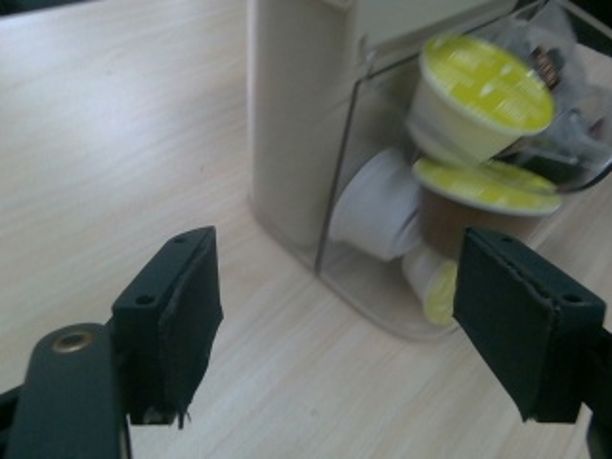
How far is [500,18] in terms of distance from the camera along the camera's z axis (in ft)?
0.64

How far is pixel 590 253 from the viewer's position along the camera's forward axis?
10.62 inches

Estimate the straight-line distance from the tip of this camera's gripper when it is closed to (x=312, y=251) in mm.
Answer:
128

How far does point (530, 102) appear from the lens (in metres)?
0.15

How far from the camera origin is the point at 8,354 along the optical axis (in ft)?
0.60

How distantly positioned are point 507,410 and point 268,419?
11.2 centimetres

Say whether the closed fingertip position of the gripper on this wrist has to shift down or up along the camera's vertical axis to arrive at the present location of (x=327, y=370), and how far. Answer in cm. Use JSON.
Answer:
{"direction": "down", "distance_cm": 6.0}

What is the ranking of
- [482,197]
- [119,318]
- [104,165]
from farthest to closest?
[104,165], [482,197], [119,318]

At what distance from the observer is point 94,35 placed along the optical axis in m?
0.37

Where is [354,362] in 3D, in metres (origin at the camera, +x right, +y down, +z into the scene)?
(0.024, 0.065, 0.205)

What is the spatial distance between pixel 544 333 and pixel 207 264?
0.201 feet

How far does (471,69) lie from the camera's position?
0.16m

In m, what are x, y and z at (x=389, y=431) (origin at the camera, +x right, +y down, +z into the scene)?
(0.037, 0.090, 0.184)

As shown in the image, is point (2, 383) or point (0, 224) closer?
point (2, 383)

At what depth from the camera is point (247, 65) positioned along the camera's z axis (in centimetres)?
36.7

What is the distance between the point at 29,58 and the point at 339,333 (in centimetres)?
33.3

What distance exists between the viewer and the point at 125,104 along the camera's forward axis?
1.015ft

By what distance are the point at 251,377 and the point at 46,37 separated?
1.153 ft

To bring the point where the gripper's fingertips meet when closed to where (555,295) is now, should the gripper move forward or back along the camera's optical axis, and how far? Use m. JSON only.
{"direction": "back", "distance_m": 0.044}

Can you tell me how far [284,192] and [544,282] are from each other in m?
0.16

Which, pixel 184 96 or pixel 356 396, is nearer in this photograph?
pixel 356 396

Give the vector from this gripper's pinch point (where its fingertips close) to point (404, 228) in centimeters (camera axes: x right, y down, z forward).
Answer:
(3.5, -0.8, 6.9)

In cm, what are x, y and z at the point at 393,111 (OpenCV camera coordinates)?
(3.6, -4.9, 17.3)

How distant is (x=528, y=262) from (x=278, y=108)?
0.13 m

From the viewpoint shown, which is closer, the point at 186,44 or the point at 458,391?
the point at 458,391

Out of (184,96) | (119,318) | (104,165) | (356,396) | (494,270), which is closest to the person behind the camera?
(119,318)

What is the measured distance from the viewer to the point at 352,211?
0.621ft
